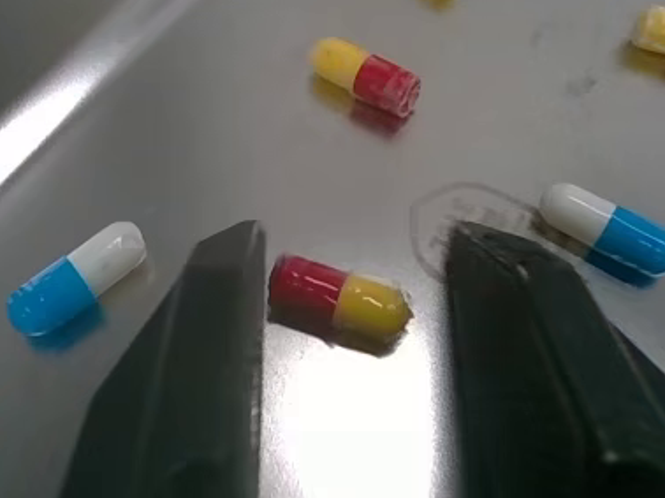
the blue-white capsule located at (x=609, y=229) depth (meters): 0.10
